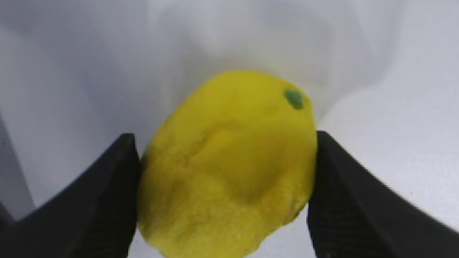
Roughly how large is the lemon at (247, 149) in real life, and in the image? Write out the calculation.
True size ≈ 5.7 cm
Edge pixels: (160, 251), (298, 90)
Size in the image = √((298 - 160)² + (251 - 90)²) = 212 px
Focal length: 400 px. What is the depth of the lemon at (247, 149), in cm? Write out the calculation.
Distance = focal length × true size / size in the image = 400 × 5.7 / 212 = 10.8 cm
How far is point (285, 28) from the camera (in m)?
0.123
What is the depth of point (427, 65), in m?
0.114
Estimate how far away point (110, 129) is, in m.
0.158
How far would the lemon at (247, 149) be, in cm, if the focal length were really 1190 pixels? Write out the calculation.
Distance = focal length × true size / size in the image = 1190 × 5.7 / 212 = 32.0 cm
